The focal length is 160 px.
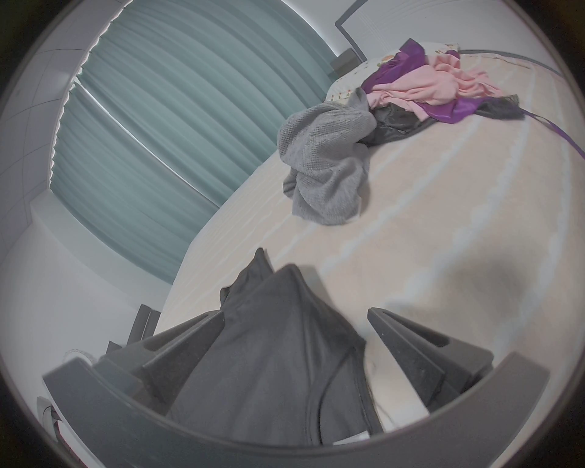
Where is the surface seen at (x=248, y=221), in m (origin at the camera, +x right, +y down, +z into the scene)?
(-0.129, -0.035, 0.451)

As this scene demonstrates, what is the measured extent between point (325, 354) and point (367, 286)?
6.8cm

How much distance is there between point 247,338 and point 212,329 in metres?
0.126

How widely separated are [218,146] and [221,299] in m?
1.369

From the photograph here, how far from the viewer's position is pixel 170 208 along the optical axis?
4.669ft

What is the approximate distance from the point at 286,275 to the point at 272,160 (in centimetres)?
78.1

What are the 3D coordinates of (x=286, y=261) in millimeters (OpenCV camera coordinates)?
(-8, 39, 226)

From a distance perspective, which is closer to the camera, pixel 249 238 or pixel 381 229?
pixel 381 229

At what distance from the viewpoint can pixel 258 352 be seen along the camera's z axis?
154 mm

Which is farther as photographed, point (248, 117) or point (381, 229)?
point (248, 117)

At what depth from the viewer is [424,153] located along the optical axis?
159 mm

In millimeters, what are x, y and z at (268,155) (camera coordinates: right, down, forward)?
(-209, -696, 1309)

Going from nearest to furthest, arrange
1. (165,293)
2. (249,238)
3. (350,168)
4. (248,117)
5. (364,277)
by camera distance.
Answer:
(364,277), (350,168), (249,238), (248,117), (165,293)

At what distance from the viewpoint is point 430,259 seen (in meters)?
0.104

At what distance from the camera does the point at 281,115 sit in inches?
44.59

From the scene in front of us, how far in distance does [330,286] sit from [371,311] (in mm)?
72

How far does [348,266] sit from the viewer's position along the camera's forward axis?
6.15 inches

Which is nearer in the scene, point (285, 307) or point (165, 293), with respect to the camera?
point (285, 307)

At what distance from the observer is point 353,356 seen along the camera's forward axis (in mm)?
93

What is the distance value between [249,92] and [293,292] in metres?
1.478

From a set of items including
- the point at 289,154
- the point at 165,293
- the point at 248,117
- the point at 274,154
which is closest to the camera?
the point at 289,154

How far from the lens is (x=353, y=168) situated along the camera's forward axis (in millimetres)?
188

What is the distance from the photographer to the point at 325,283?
0.162 m
